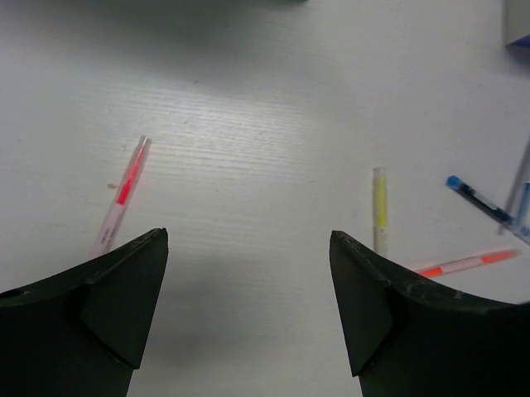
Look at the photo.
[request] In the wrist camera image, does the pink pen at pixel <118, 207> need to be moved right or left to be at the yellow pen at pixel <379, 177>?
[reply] Right.
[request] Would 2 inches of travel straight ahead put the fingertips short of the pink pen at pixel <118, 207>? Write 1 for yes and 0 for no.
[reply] 1
